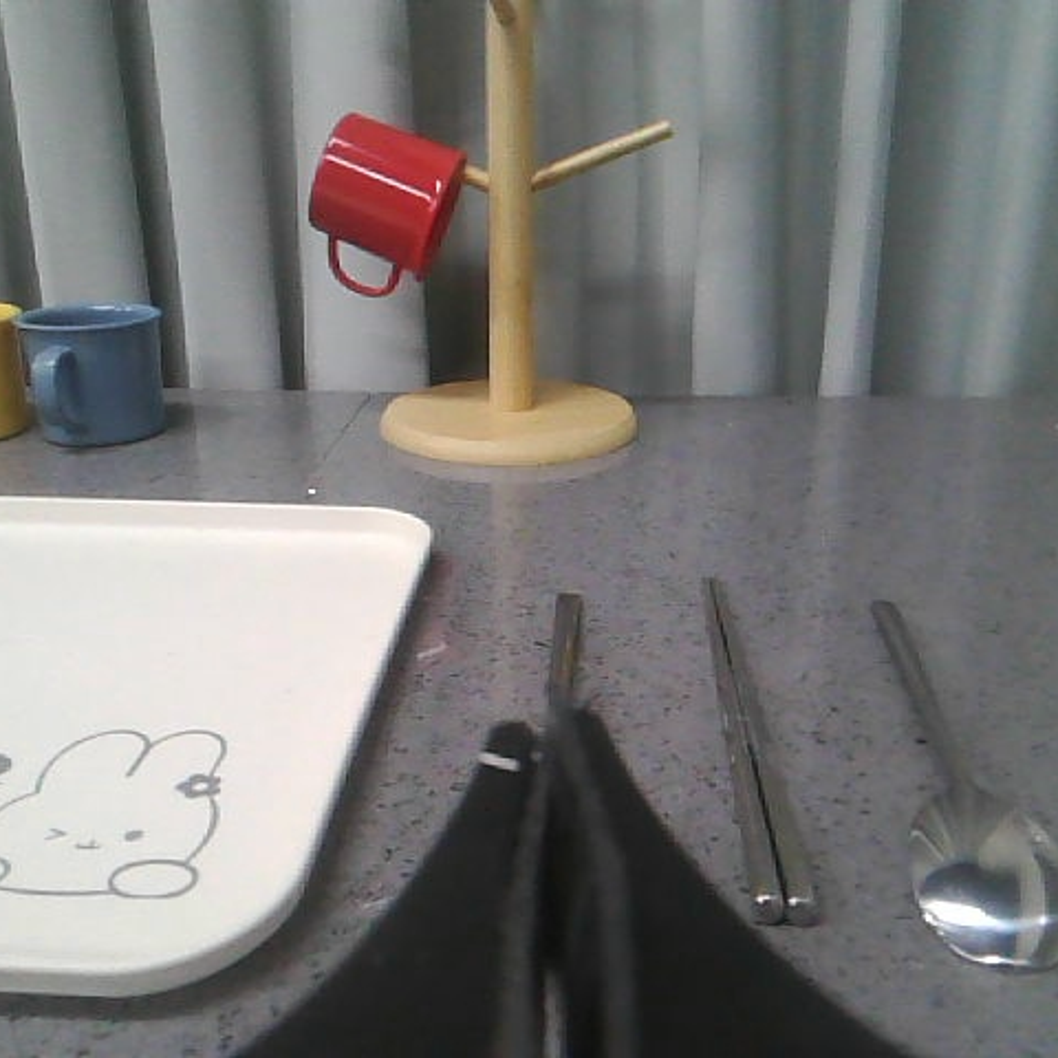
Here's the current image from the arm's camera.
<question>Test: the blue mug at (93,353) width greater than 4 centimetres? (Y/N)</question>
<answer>Y</answer>
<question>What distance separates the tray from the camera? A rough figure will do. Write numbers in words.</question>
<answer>thirty-four centimetres</answer>
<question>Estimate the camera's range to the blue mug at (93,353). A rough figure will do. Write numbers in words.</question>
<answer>fifty-nine centimetres</answer>
